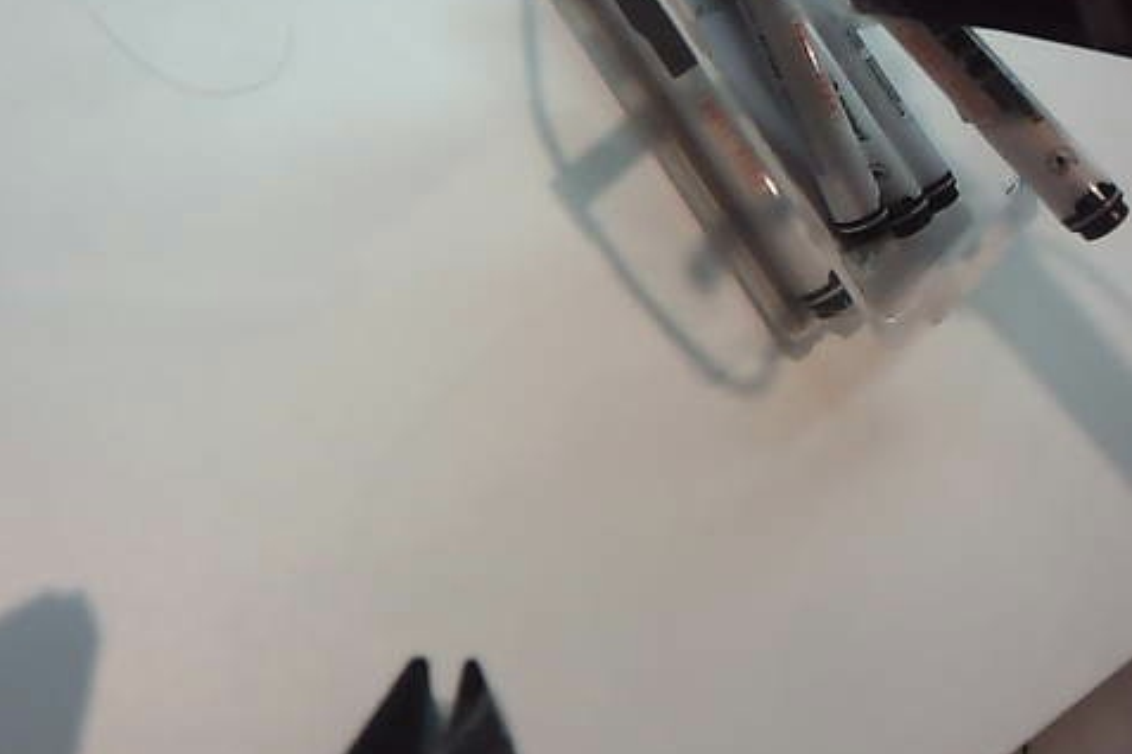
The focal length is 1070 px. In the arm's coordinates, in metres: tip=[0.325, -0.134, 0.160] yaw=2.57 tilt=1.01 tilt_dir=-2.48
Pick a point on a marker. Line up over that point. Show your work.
Marker: pixel (727, 141)
Going straight down, the gripper lands at: (160, 727)
Gap right in the picture ≈ 0.126 m
Gap up in the picture ≈ 0.155 m
Picture right, in the arm's axes = (cos(yaw), sin(yaw)) = (cos(2.57), sin(2.57)) = (-0.841, 0.541)
Picture up, in the arm's axes = (-sin(yaw), cos(yaw)) = (-0.541, -0.841)
Move = gap right × picture right + gap up × picture up = 0.126 × (-0.841, 0.541) + 0.155 × (-0.541, -0.841) = (-0.190, -0.062) m
Goal = tip + move = (0.325, -0.134) + (-0.190, -0.062) = (0.135, -0.196) m
Distance to move = √((-0.190)² + (-0.062)²) = 0.200 m
Lined up to begin with (within 0.02 m)? 0.200 ≥ 0.02, so no
